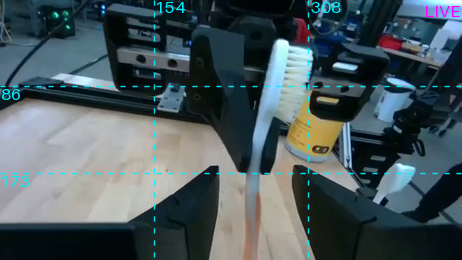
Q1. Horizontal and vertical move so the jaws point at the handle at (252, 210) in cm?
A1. left by 0.1, down by 1.7

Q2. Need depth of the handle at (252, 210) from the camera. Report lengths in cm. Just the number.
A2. 11.0

